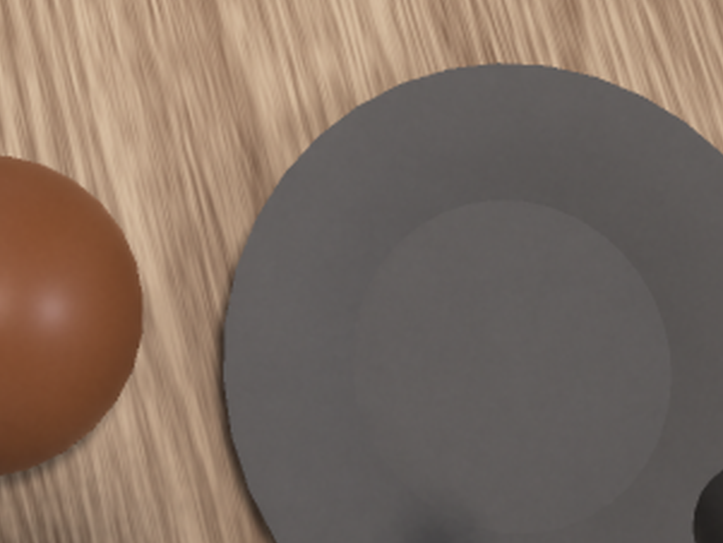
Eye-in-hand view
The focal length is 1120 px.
the spot at (582, 94) z distance from camera - 28.0 centimetres.
estimated depth of the spot at (368, 70) - 28.8 centimetres.
the plate @ (515, 371) camera depth - 28.0 centimetres.
depth reading for the spot at (361, 455) - 26.8 centimetres.
